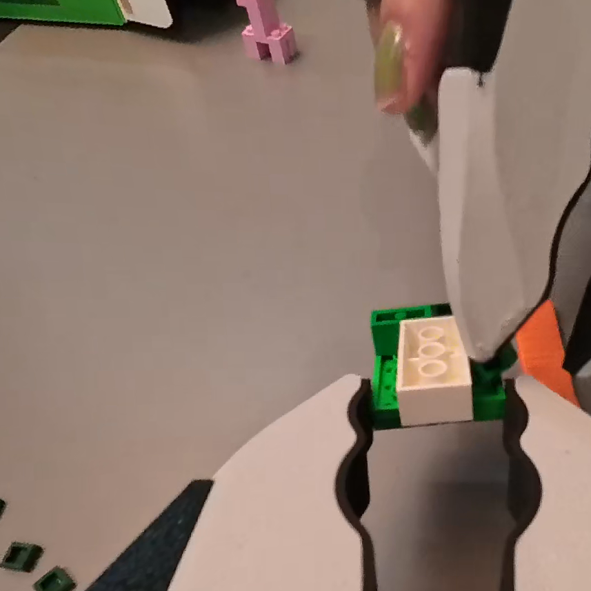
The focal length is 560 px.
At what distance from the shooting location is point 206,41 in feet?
1.313

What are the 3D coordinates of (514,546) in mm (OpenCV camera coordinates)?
(31, 36, 70)

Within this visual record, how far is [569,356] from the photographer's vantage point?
0.398ft

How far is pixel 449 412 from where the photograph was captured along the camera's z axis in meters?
0.115

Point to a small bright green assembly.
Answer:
(384,390)

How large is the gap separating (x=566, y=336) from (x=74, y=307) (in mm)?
194

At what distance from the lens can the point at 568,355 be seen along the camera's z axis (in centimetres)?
12.1

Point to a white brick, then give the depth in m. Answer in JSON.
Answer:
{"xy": [431, 369], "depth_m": 0.121}

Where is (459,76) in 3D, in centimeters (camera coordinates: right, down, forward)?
(2.7, -3.4, 9.6)

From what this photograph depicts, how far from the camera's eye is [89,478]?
0.194m

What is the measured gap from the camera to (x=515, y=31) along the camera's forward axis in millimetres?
89

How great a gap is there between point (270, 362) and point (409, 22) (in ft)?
0.427

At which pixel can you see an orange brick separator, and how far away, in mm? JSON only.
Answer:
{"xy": [542, 347], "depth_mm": 182}

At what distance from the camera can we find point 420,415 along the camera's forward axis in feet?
0.383

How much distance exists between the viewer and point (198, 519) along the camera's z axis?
86 mm
